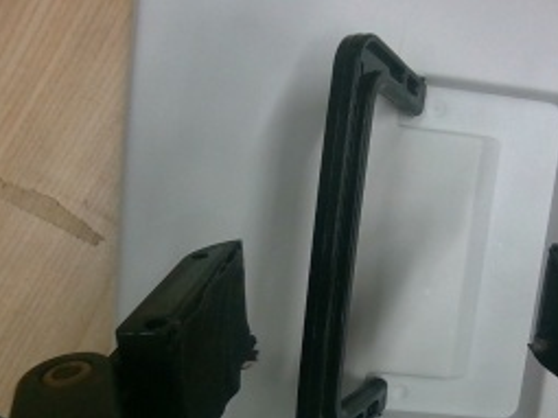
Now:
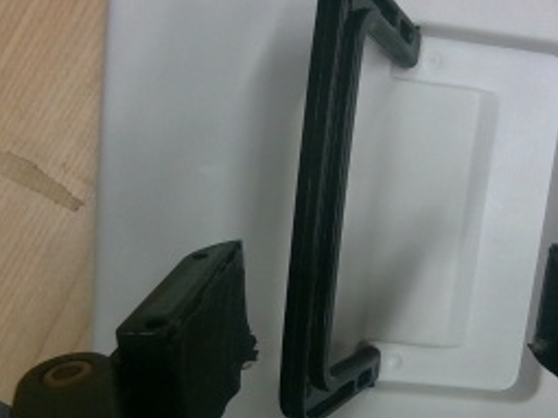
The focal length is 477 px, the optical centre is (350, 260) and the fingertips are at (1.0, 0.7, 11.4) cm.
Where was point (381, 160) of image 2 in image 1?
[389, 205]
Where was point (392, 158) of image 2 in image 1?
[399, 200]
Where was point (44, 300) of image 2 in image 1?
[65, 330]
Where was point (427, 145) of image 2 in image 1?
[432, 188]
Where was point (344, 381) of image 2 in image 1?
[354, 415]
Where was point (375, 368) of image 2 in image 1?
[382, 399]
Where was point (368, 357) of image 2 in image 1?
[376, 389]
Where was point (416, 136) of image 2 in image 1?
[422, 180]
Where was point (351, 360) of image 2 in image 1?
[360, 392]
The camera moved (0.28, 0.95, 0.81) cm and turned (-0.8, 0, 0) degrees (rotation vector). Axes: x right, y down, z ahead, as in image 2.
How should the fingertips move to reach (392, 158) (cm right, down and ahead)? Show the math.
Same point in image 1: (399, 200)
Lens distortion: small
Without the rotation = (399, 200) rotated by (0.8, 0, 0) degrees = (399, 193)
Disparity in y = 193 - 158 = 35 px
Pixels from centre = 193 - 260 = -67 px
Depth = (focal length × move down - pixels from centre × move ahead) / disparity = (477 × 0.95 - (-67) × 0.81) / 35 = (453.15 - (-54.27)) / 35 = 507.42 / 35 = 14.5 cm
Right of the camera = (x - centre x) × depth / focal length = (392 - 350) × 14.5 / 477 = 1.3 cm
Down from the camera = (y - centre y) × depth / focal length = (158 - 260) × 14.5 / 477 = -3.1 cm
Offset = (right, down, depth) - fingertips = (1.3, -3.1, 14.5) - (1.0, 0.7, 11.4) = (0.3, -3.8, 3.1) cm
Between the fingers? no
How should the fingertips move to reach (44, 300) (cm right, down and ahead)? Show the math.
Same point in image 1: (65, 330)
Lens distortion: small
Without the rotation = (65, 330) rotated by (0.8, 0, 0) degrees = (66, 323)
Disparity in y = 323 - 300 = 23 px
Pixels from centre = 323 - 260 = 63 px
Depth = (focal length × move down - pixels from centre × move ahead) / disparity = (477 × 0.95 - 63 × 0.81) / 23 = (453.15 - 51.03) / 23 = 402.12 / 23 = 17.5 cm
Right of the camera = (x - centre x) × depth / focal length = (44 - 350) × 17.5 / 477 = -11.2 cm
Down from the camera = (y - centre y) × depth / focal length = (300 - 260) × 17.5 / 477 = 1.5 cm
Offset = (right, down, depth) - fingertips = (-11.2, 1.5, 17.5) - (1.0, 0.7, 11.4) = (-12.2, 0.8, 6.1) cm
Between the fingers? no
